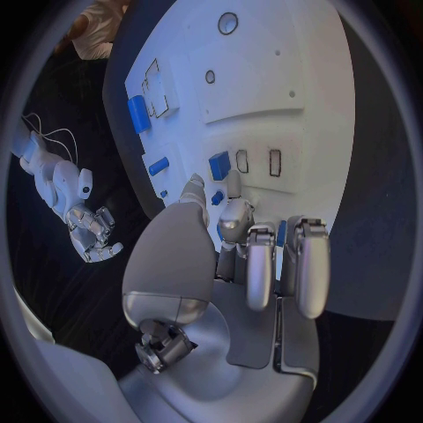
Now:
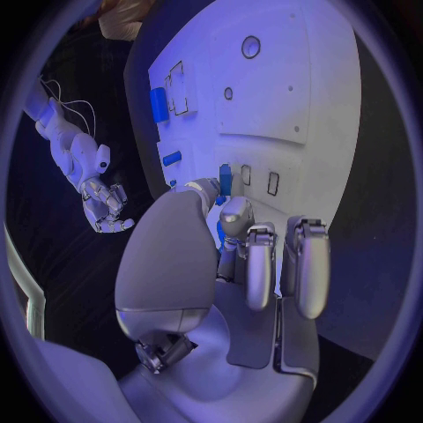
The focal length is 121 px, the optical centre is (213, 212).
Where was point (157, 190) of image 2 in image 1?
[149, 207]
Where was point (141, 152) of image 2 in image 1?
[128, 170]
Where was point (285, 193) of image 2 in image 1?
[289, 170]
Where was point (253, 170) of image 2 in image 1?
[249, 154]
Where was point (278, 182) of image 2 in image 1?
[280, 160]
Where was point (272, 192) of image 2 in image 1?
[275, 173]
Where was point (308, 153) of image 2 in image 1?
[309, 119]
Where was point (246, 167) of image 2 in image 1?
[241, 153]
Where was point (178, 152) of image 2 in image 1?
[164, 159]
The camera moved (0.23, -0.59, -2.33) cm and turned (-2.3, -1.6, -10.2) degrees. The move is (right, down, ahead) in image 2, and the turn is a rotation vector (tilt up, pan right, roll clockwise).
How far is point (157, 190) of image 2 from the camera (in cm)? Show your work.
Same point in image 1: (149, 207)
Lens distortion: too large to triangulate
Depth by eye ≈ 49.2 cm
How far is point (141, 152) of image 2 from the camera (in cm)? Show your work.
Same point in image 1: (128, 170)
Lens distortion: too large to triangulate
Depth by eye ≈ 44.7 cm
